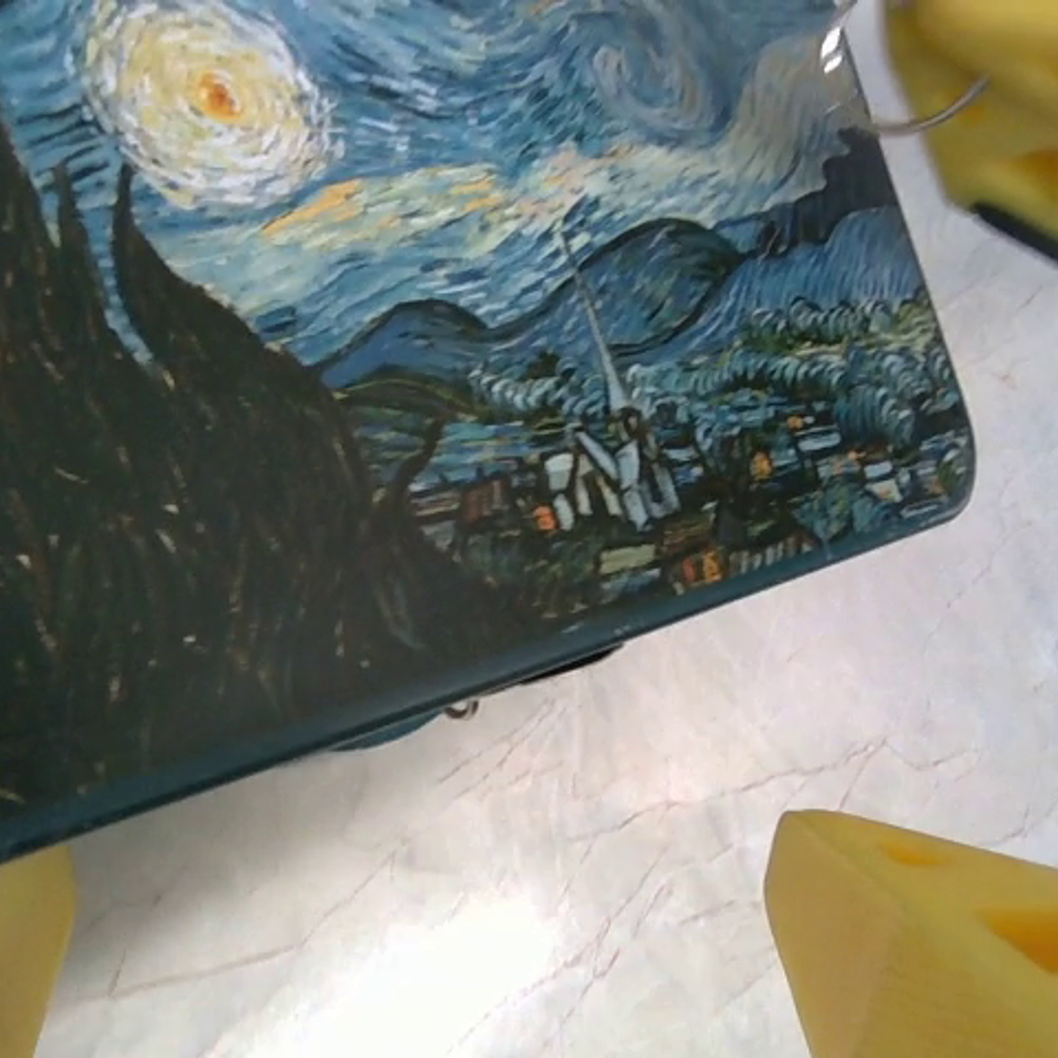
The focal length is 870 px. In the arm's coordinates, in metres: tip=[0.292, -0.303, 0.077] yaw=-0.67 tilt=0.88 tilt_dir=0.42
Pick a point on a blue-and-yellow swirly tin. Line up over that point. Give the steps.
Blue-and-yellow swirly tin: at (382, 331)
Spot straight below the gripper: (243, 838)
Error right in the image ≈ -0.016 m (as if seen from straight overhead; perspective puts the point's pixel right of the landing spot)
Error up in the image ≈ 0.050 m
Image right, in the arm's axes = (cos(yaw), sin(yaw)) = (cos(-0.67), sin(-0.67)) = (0.784, -0.621)
Image up, in the arm's axes = (-sin(yaw), cos(yaw)) = (0.621, 0.784)
Move = error right × image right + error up × image up = -0.016 × (0.784, -0.621) + 0.050 × (0.621, 0.784) = (0.019, 0.049) m
Target = tip + move = (0.292, -0.303) + (0.019, 0.049) = (0.311, -0.254) m
Distance to move = √(0.019² + 0.049²) = 0.053 m
Lined up already (within 0.02 m)? 0.053 ≥ 0.02, so no
